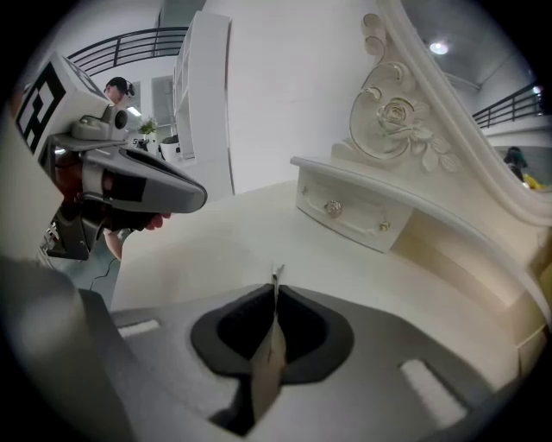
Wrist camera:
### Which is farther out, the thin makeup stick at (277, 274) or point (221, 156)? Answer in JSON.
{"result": "point (221, 156)"}

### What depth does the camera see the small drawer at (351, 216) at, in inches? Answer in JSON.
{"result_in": 6.2}

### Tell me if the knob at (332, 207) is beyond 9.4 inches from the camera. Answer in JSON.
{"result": false}

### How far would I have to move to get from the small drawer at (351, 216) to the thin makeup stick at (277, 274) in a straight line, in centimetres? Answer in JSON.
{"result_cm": 11.9}

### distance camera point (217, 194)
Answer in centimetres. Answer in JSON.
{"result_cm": 100.2}

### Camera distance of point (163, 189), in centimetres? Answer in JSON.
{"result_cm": 7.2}

